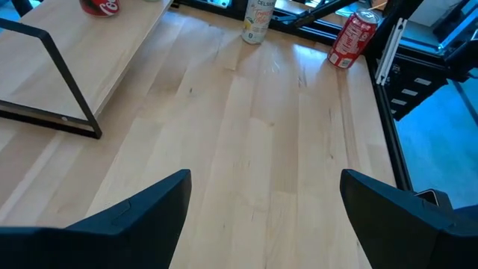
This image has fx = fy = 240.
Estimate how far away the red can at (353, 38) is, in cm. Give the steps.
Real size ≈ 6.1 cm
Endpoints: (341, 30), (365, 46)
Size in the image = √((365 - 341)² + (46 - 30)²) = 29 px
Depth = focal length × real size / size in the image = 240 × 6.1 / 29 = 50.5 cm
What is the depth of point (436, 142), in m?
1.713
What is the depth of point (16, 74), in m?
0.343
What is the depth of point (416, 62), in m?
0.628
